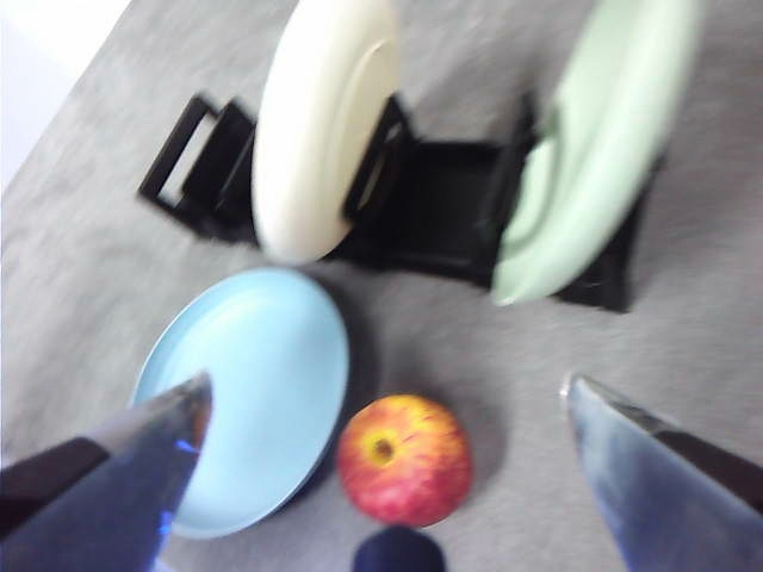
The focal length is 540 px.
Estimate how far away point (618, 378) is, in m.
0.314
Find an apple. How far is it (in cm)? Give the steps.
Pixel: (404, 458)
Opposite edges: (336, 460), (471, 460)
Apparent size = 471 - 336 = 135 px
Real size ≈ 7.4 cm
Distance = focal length * real size / apparent size = 540 * 7.4 / 135 = 29.6 cm
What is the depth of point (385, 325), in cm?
39.8
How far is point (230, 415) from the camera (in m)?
0.416
